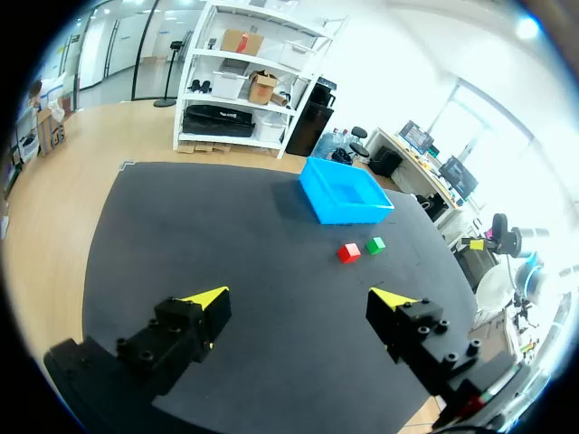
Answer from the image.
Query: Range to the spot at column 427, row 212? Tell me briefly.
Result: Close to 6.7 feet.
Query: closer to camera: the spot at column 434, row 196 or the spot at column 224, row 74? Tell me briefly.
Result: The spot at column 224, row 74, by the look of it.
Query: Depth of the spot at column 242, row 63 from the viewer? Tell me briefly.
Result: The depth is 3.8 feet.
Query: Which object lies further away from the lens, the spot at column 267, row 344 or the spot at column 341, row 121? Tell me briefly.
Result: I'd go with the spot at column 341, row 121.
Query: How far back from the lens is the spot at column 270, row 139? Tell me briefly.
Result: The camera is 5.9 feet from the spot at column 270, row 139.
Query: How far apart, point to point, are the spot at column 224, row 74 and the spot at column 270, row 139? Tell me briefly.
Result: Roughly 2.8 feet.
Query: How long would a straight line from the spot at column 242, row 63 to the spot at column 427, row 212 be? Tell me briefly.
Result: 8.6 feet or so.
